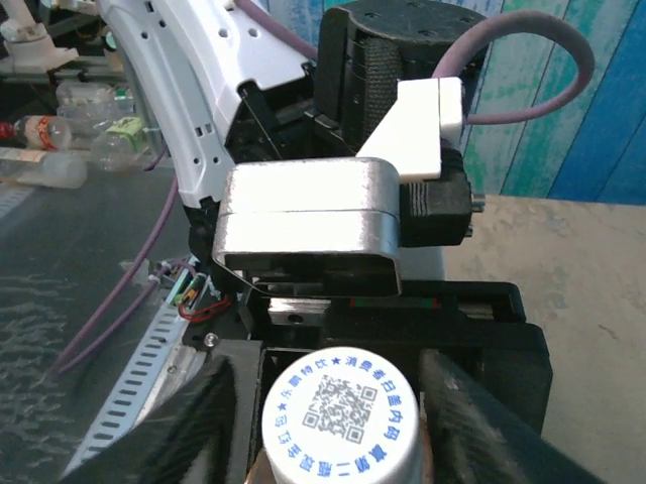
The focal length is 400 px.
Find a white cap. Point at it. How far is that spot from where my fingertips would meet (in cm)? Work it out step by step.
Where the fingertips would meet: at (329, 374), depth ≈ 9.6 cm
White cap: at (339, 412), depth ≈ 7.1 cm
Forward = object depth - fingertip depth = 7.1 - 9.6 = -2.5 cm
Right of the fingertips ≈ 0.1 cm
Down from the fingertips ≈ -0.2 cm
Straight-line distance = √(forward² + right² + down²) = √((-2.5)² + 0.1² + (-0.2)²) = 2.5 cm
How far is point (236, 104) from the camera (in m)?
0.220
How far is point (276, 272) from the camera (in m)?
0.100
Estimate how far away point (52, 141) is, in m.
0.769
